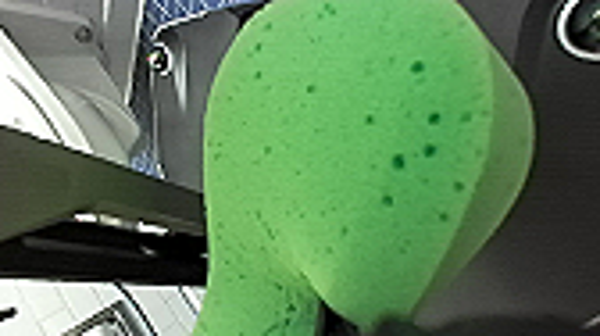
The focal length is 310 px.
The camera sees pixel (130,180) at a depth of 18.6 cm.
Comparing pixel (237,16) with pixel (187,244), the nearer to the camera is pixel (187,244).
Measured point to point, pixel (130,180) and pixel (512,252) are 31.9 cm apart.
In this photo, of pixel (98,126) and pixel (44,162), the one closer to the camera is pixel (44,162).
